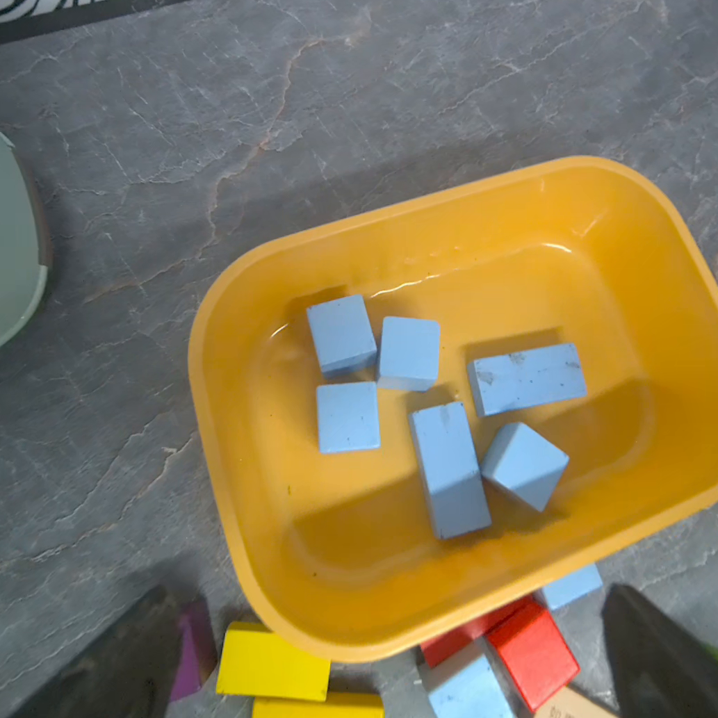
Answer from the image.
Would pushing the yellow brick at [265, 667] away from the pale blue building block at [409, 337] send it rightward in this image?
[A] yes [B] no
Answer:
[B]
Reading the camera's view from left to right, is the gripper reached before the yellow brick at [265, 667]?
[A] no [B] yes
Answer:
[A]
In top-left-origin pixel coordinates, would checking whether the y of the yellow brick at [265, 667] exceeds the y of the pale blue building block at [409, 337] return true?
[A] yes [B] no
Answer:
[A]
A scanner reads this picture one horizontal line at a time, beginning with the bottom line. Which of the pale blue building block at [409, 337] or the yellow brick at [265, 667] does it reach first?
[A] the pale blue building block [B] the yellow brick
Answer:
[B]
